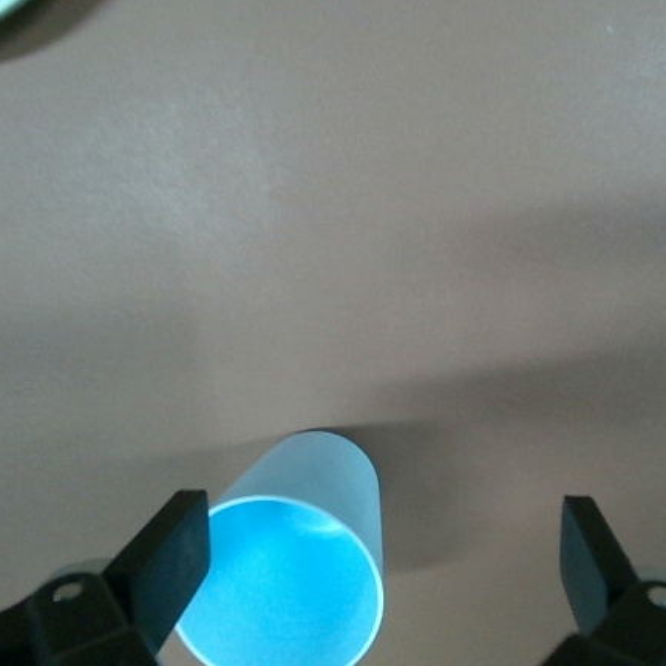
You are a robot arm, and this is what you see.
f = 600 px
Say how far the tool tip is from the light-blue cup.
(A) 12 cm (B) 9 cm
(A)
